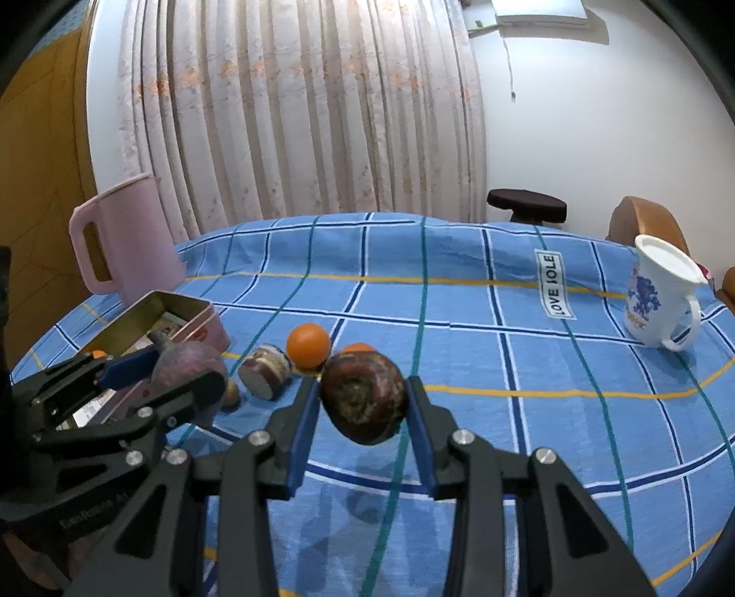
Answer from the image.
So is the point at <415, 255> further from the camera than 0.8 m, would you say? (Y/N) N
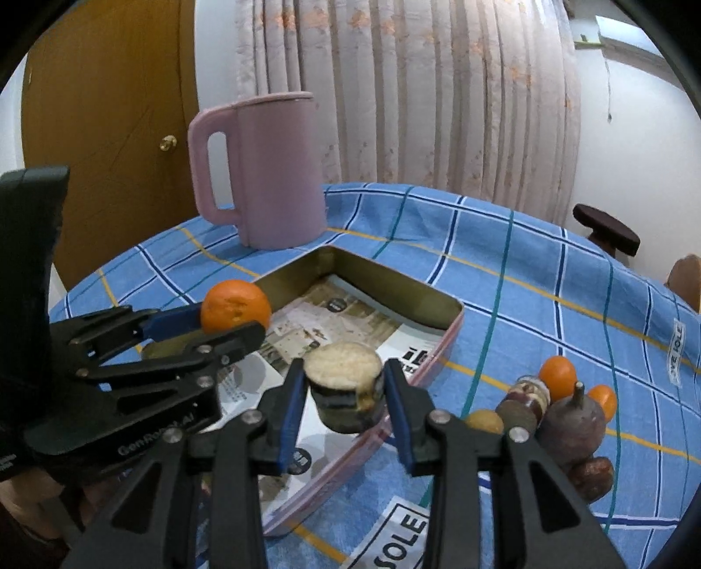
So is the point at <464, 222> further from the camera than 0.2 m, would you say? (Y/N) Y
